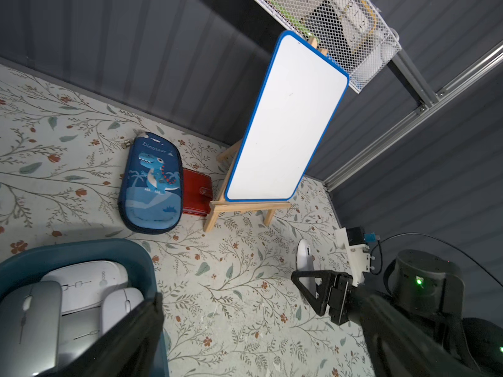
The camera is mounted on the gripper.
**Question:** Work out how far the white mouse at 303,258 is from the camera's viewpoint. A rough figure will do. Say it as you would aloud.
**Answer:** thirty-nine centimetres

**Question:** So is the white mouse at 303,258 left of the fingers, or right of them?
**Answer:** right

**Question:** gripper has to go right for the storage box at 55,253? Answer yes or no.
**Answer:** no

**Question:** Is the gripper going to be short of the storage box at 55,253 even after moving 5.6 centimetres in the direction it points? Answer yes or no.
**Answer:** yes

